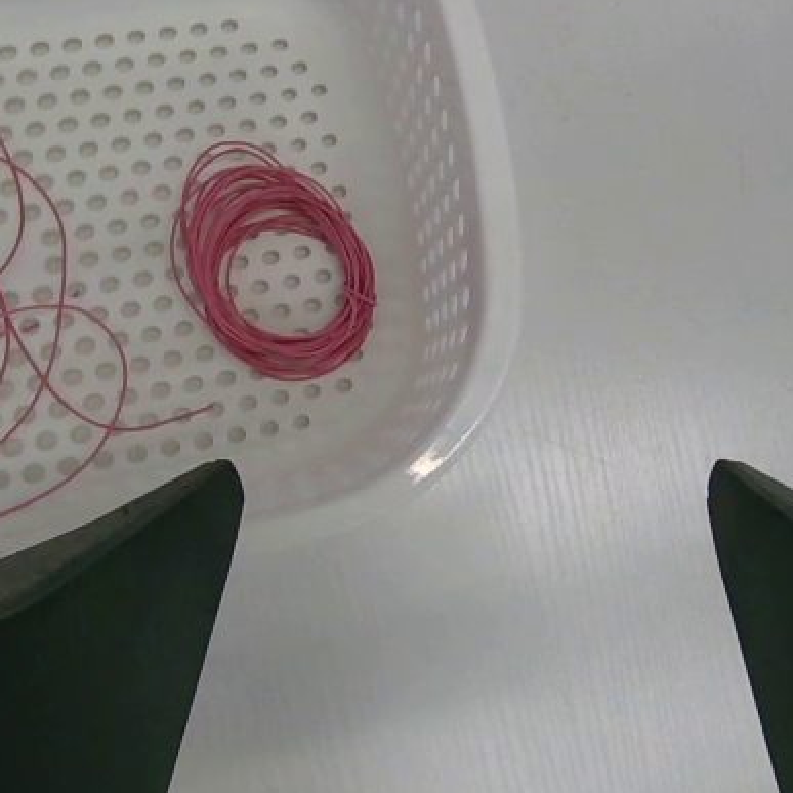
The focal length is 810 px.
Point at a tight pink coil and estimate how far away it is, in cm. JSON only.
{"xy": [240, 195], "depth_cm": 29.8}
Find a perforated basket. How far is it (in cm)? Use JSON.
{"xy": [144, 25], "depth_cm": 31.0}
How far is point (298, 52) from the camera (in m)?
0.316
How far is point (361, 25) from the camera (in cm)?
30.7
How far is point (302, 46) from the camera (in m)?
0.317
